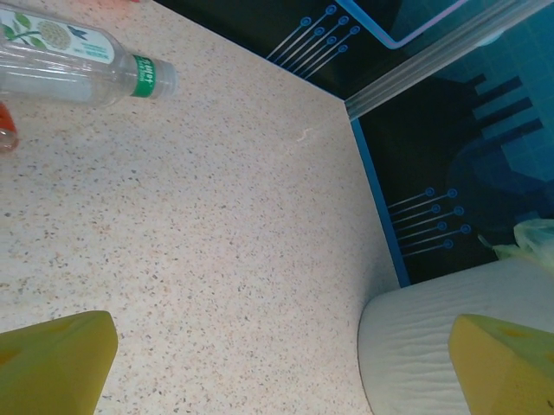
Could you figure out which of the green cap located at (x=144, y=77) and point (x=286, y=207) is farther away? Point (x=286, y=207)
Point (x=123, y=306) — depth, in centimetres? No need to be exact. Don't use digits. Twenty-eight centimetres
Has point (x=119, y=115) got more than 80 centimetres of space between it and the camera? No
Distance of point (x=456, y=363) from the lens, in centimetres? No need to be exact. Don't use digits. Nine centimetres
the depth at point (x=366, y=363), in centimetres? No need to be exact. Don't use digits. Forty-six centimetres
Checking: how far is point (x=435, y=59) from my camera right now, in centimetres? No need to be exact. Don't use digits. Sixty-seven centimetres
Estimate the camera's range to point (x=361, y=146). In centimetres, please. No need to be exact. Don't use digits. Seventy-six centimetres
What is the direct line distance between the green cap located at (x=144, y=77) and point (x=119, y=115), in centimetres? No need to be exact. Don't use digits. Five centimetres
